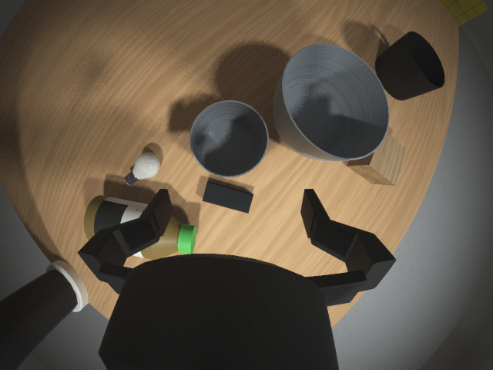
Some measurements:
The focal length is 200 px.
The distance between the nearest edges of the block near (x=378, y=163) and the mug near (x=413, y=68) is 94 millimetres.
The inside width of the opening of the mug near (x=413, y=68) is 84 millimetres.
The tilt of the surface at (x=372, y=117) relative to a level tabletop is 88 degrees.
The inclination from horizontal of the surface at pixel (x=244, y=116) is 80 degrees.
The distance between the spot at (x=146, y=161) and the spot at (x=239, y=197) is 105 millimetres.
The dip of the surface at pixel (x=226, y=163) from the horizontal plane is 0 degrees.
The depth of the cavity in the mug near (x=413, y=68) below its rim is 74 millimetres.
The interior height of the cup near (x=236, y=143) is 45 millimetres.
